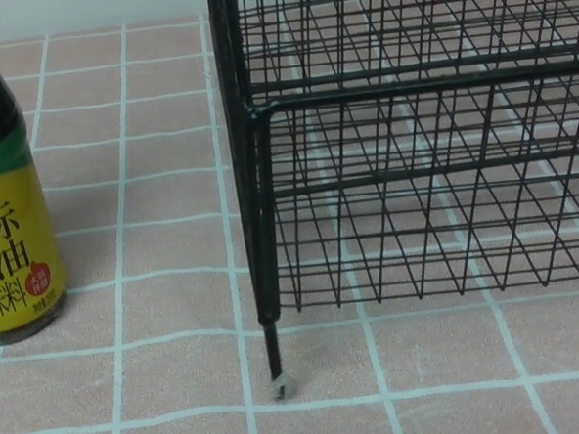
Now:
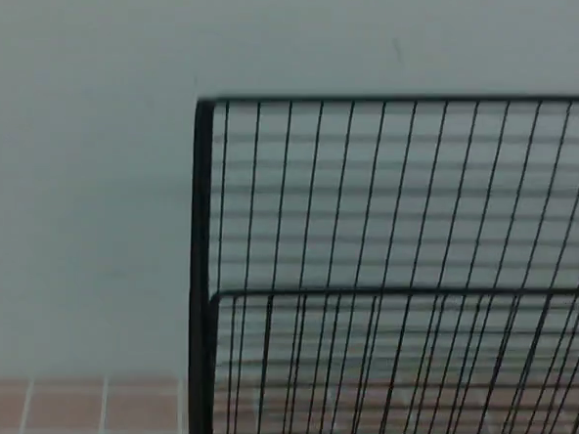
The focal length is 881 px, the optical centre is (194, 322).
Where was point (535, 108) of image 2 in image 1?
out of view
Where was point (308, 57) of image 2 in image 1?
out of view
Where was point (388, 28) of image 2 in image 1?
out of view
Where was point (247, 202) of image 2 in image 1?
out of view
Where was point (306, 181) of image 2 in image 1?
out of view
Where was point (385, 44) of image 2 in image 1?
out of view
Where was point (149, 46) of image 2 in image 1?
out of view
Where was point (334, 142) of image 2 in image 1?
out of view
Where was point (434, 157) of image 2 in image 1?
out of view
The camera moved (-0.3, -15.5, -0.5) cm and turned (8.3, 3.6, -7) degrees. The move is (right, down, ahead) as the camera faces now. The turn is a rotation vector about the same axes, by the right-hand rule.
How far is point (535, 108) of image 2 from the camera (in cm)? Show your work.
Match in image 1: out of view, so can't triangulate
Estimated depth ~ 48.4 cm
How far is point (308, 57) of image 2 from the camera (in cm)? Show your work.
Match in image 1: out of view, so can't triangulate
Estimated depth ~ 45.3 cm
